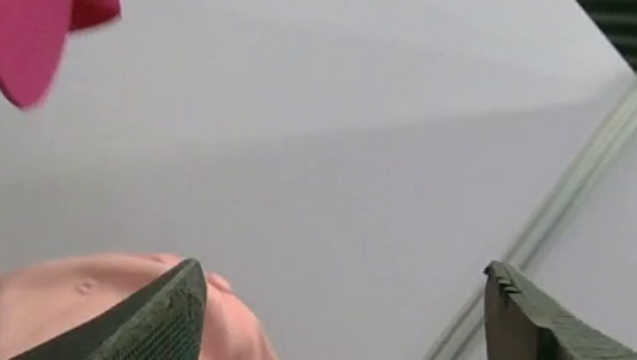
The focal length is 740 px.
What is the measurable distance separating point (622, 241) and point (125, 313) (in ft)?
2.50

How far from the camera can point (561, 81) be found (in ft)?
2.82

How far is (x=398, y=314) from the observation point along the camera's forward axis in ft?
2.80

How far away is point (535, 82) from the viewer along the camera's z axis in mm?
848

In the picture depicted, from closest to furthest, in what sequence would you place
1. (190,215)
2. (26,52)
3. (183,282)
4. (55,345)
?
(55,345) < (183,282) < (26,52) < (190,215)

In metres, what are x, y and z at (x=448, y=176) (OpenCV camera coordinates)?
(0.150, -0.004, 0.836)

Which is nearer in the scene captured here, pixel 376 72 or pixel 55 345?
pixel 55 345

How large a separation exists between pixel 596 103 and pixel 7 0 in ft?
2.53

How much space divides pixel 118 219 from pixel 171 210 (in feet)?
0.17

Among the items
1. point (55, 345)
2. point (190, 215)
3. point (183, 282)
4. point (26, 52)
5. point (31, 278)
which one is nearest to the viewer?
point (55, 345)

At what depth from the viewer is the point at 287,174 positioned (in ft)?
2.53

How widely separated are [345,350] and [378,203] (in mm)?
174

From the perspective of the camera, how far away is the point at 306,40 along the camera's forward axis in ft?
2.45

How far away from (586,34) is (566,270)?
0.28 metres

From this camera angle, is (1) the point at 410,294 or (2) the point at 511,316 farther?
(1) the point at 410,294

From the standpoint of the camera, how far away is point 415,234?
838mm

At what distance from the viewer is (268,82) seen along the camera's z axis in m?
0.74

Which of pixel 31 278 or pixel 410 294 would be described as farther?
pixel 410 294

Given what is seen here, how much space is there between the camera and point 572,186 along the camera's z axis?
871 mm

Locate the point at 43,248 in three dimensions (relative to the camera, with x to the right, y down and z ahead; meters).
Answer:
(-0.254, 0.064, 0.705)

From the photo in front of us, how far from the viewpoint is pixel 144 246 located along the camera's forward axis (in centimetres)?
73.7

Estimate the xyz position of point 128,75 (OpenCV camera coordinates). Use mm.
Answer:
(-174, -97, 699)

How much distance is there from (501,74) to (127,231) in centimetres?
44.2
